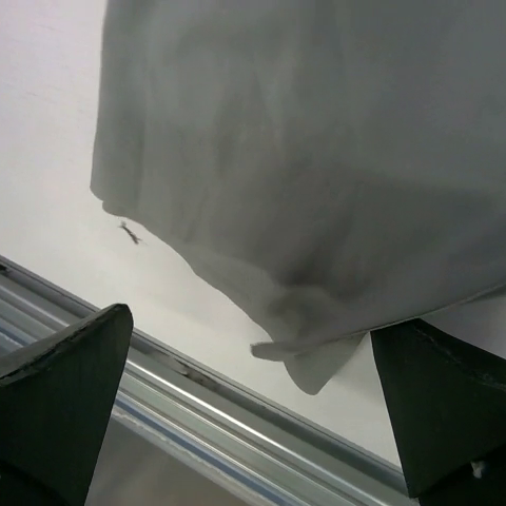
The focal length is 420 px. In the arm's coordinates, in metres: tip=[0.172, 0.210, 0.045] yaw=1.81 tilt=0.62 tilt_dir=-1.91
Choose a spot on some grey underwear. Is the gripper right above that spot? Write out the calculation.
Grey underwear: at (347, 158)
Going straight down, the gripper lands at: (276, 283)
Error right in the image ≈ 0.024 m
Error up in the image ≈ 0.054 m
Image right, in the arm's axes = (cos(yaw), sin(yaw)) = (cos(1.81), sin(1.81)) = (-0.237, 0.972)
Image up, in the arm's axes = (-sin(yaw), cos(yaw)) = (-0.972, -0.237)
Move = error right * image right + error up * image up = 0.024 * (-0.237, 0.972) + 0.054 * (-0.972, -0.237) = (-0.058, 0.011) m
Target = tip + move = (0.172, 0.210) + (-0.058, 0.011) = (0.114, 0.221) m
Length of the move = sqrt((-0.058)^2 + 0.011^2) = 0.059 m
Lined up (within 0.02 m)? 0.059 >= 0.02, so no
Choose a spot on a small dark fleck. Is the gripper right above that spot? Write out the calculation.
Small dark fleck: at (129, 232)
Going straight down, the gripper lands at: (276, 283)
Error right in the image ≈ -0.082 m
Error up in the image ≈ 0.000 m
Image right, in the arm's axes = (cos(yaw), sin(yaw)) = (cos(1.81), sin(1.81)) = (-0.237, 0.972)
Image up, in the arm's axes = (-sin(yaw), cos(yaw)) = (-0.972, -0.237)
Move = error right * image right + error up * image up = -0.082 * (-0.237, 0.972) + 0.000 * (-0.972, -0.237) = (0.019, -0.080) m
Target = tip + move = (0.172, 0.210) + (0.019, -0.080) = (0.191, 0.130) m
Length of the move = sqrt(0.019^2 + (-0.080)^2) = 0.082 m
Lined up (within 0.02 m)? 0.082 >= 0.02, so no
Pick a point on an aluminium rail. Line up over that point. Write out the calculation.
Aluminium rail: at (190, 385)
Going straight down, the gripper lands at: (276, 283)
Error right in the image ≈ -0.062 m
Error up in the image ≈ -0.100 m
Image right, in the arm's axes = (cos(yaw), sin(yaw)) = (cos(1.81), sin(1.81)) = (-0.237, 0.972)
Image up, in the arm's axes = (-sin(yaw), cos(yaw)) = (-0.972, -0.237)
Move = error right * image right + error up * image up = -0.062 * (-0.237, 0.972) + (-0.100) * (-0.972, -0.237) = (0.112, -0.037) m
Target = tip + move = (0.172, 0.210) + (0.112, -0.037) = (0.284, 0.173) m
Length of the move = sqrt(0.112^2 + (-0.037)^2) = 0.118 m
Lined up to begin with (within 0.02 m)? 0.118 >= 0.02, so no
